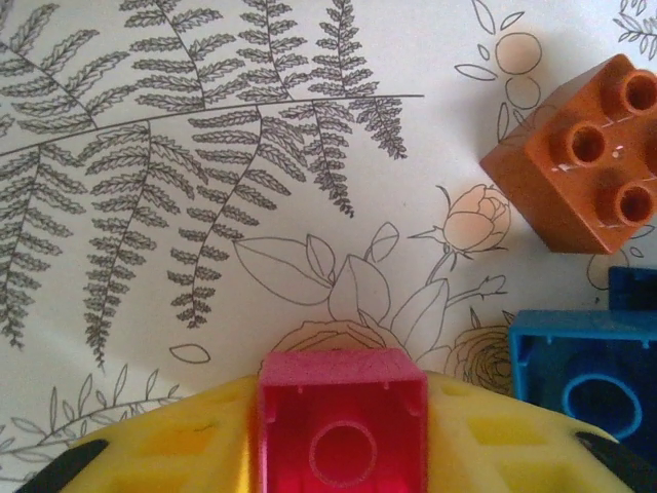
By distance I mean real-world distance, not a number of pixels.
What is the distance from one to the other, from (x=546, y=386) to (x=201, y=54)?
108 mm

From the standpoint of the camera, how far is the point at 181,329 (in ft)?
0.31

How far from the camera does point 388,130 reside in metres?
0.10

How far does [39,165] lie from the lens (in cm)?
8.9

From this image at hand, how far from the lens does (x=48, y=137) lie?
0.293 feet

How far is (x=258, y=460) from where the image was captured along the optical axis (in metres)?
0.08

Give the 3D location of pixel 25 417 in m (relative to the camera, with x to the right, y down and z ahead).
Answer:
(-0.069, 0.038, 0.090)

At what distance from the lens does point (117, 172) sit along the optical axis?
9.1 centimetres

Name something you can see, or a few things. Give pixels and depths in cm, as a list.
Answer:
- pink lego (342, 426): 7.5 cm

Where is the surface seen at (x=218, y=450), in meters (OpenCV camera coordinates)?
(-0.018, 0.031, 0.061)

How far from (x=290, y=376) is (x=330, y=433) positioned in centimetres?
1.3

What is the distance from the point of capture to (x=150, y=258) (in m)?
0.09

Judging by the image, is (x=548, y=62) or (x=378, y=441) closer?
(x=378, y=441)

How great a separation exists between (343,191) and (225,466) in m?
0.06

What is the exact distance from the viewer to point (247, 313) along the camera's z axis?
0.312 feet

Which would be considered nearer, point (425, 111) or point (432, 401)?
point (432, 401)

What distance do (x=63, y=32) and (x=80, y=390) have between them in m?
0.08
